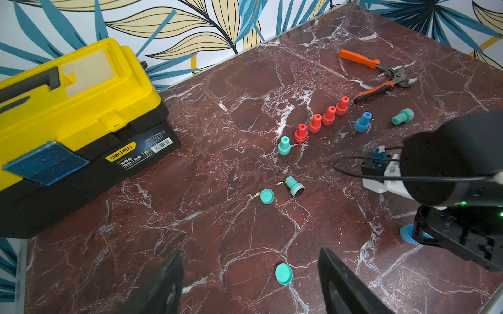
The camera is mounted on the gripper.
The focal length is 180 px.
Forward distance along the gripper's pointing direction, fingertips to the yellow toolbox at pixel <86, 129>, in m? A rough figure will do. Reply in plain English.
The approach-axis offset between the TCP and the yellow toolbox at pixel <86, 129> is 0.18 m.
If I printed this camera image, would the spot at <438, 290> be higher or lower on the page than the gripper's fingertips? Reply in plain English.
The spot at <438, 290> is lower in the camera image.
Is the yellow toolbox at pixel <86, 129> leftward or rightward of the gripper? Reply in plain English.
Relative to the end effector, the yellow toolbox at pixel <86, 129> falls on the left.
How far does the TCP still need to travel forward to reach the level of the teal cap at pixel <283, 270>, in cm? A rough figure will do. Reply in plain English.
Depth-wise, along the approach, the teal cap at pixel <283, 270> lies in front of the fingers by 11 cm.
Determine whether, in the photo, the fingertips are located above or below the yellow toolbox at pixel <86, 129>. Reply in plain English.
In the photo, the fingertips are below the yellow toolbox at pixel <86, 129>.
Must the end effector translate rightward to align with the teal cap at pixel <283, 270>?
yes
